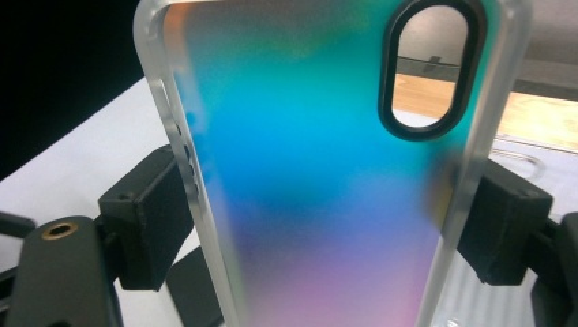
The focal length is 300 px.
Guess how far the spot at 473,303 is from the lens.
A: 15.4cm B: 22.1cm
B

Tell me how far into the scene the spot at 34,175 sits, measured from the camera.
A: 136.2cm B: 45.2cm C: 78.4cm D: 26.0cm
B

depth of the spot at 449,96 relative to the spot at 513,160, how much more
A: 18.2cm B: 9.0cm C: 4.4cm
B

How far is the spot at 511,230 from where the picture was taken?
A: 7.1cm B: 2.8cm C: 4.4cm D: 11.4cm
A

